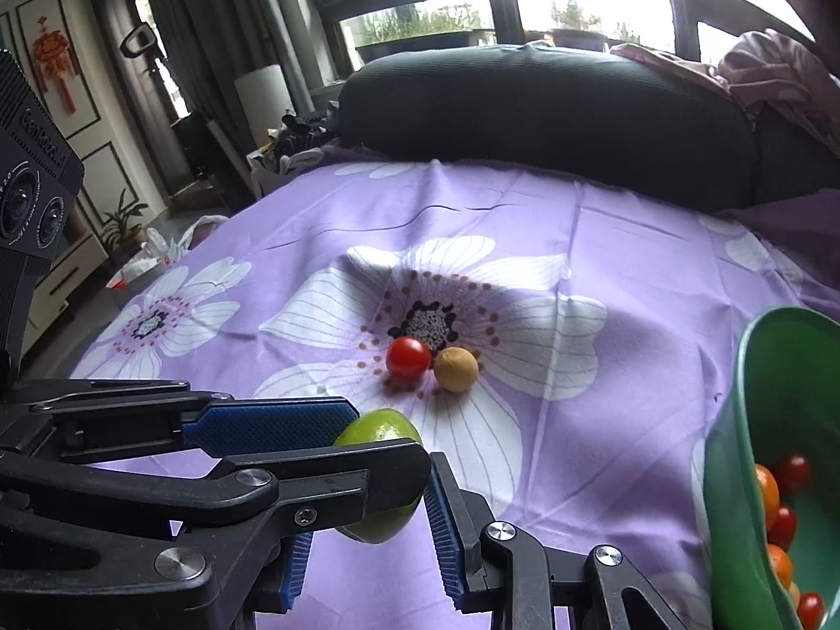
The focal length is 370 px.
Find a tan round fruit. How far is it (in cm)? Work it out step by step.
Pixel: (455, 366)
Opposite edges: (456, 347), (456, 392)
Size in pixels = 392 - 347 = 45 px
True size: about 2.7 cm
Distance from the camera = focal length * true size / size in pixels = 370 * 2.7 / 45 = 22.2 cm
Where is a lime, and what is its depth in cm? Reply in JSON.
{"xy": [385, 422], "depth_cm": 11.2}
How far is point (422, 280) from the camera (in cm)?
25.9
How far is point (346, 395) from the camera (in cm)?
23.2
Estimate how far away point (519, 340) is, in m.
0.21
